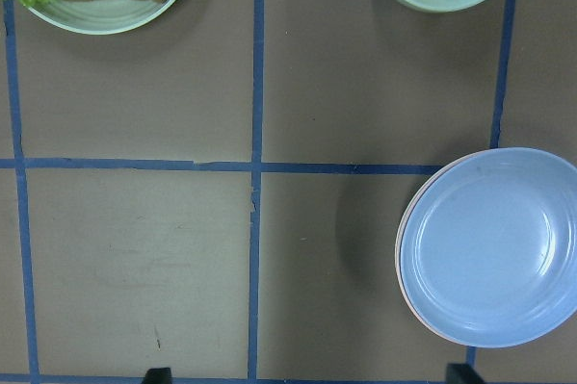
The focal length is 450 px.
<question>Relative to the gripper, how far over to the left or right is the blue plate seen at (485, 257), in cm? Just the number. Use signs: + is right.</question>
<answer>+21</answer>
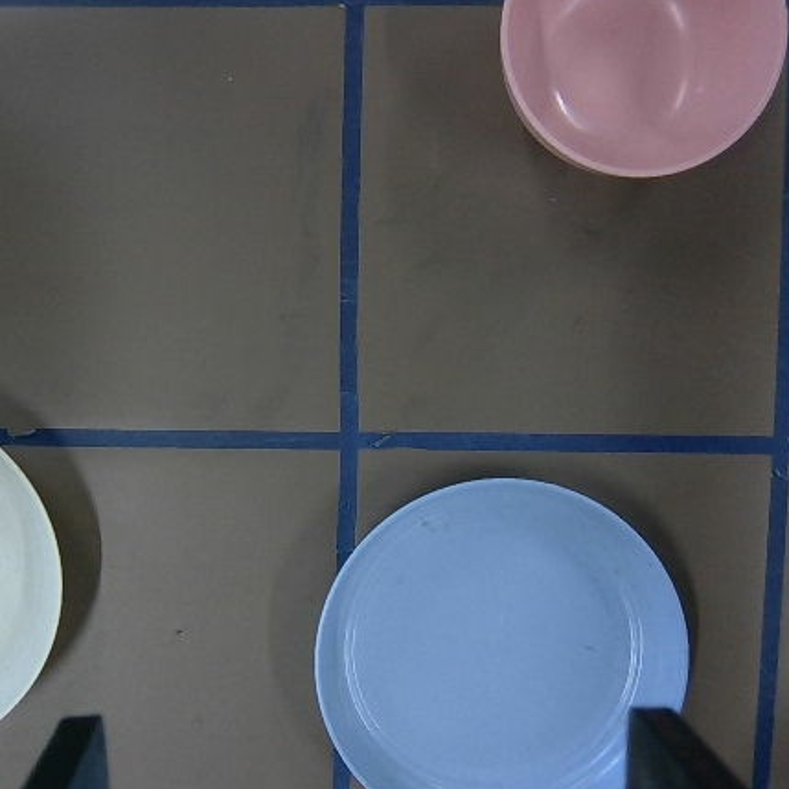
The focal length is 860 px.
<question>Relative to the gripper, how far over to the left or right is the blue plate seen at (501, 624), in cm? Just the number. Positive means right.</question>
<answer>+10</answer>
